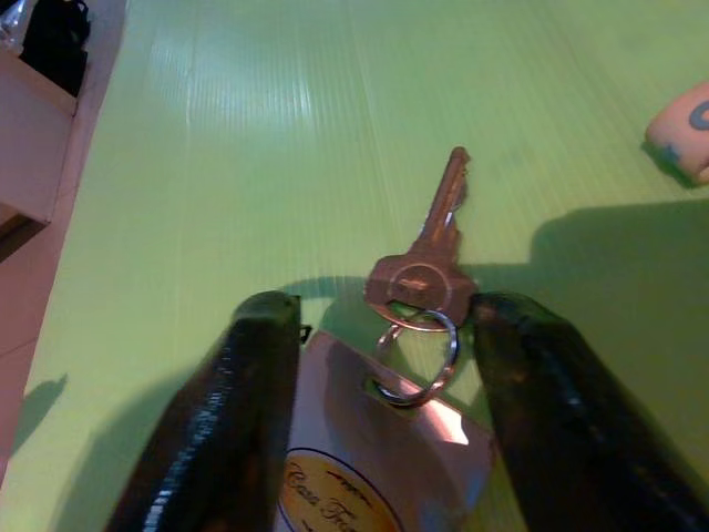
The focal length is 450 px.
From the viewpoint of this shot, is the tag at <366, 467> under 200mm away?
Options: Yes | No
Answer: Yes
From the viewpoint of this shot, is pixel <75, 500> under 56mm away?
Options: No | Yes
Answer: No
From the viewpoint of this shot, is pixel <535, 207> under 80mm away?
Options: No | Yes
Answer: No
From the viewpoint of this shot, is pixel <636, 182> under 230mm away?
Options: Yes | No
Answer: Yes
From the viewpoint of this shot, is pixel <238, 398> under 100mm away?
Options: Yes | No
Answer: Yes
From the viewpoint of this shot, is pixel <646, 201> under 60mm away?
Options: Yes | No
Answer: No
